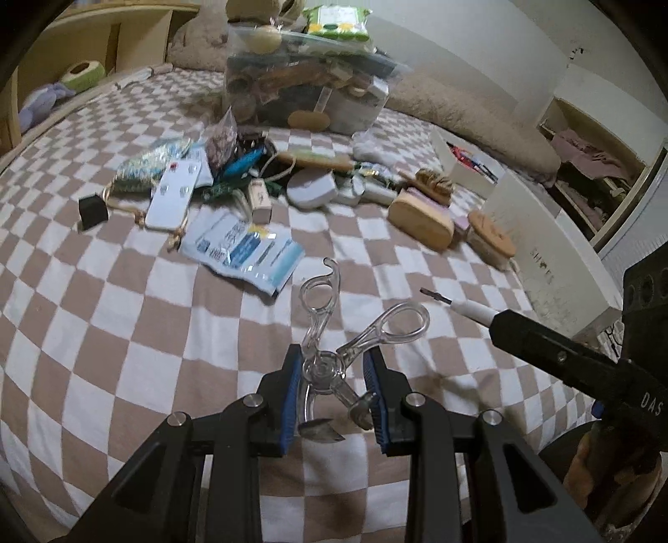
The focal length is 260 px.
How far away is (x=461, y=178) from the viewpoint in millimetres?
492

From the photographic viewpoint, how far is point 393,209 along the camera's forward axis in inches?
11.67

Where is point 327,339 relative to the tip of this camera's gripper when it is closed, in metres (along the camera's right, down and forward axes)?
(-0.003, 0.002, 0.051)

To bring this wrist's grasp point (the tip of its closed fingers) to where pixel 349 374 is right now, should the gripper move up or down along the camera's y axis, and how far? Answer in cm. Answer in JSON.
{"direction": "down", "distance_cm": 2.5}

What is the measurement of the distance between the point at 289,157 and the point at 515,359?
337mm

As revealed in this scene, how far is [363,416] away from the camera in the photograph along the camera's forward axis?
0.102 metres

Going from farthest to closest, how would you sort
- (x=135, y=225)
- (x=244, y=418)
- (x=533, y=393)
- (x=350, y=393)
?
(x=533, y=393)
(x=135, y=225)
(x=350, y=393)
(x=244, y=418)

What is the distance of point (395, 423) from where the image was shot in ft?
0.232

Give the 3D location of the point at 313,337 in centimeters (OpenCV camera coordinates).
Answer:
(-0.9, 2.5, 12.7)

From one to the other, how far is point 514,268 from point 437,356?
10.93 inches

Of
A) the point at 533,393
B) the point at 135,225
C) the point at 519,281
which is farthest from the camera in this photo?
the point at 519,281

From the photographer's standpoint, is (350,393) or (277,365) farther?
(277,365)

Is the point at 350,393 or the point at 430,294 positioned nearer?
the point at 350,393

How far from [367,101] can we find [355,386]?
52.0 centimetres

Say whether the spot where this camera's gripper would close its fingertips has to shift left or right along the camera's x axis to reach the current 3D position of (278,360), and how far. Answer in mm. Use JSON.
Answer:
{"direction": "left", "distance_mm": 34}

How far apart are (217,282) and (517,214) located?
0.450 metres

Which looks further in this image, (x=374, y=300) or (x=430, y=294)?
(x=430, y=294)

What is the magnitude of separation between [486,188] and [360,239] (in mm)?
439

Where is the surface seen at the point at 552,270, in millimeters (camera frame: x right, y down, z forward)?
(326, -26, 274)

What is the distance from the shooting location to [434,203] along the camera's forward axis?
329 millimetres

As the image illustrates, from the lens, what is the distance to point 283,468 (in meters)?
0.117

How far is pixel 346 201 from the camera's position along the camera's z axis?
0.300m

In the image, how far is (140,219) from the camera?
182 mm

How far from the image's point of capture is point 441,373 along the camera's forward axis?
7.48 inches

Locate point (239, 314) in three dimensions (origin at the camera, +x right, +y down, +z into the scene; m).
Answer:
(-0.064, 0.019, 0.172)

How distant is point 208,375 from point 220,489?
0.347ft

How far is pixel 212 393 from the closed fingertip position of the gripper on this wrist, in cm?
7.5
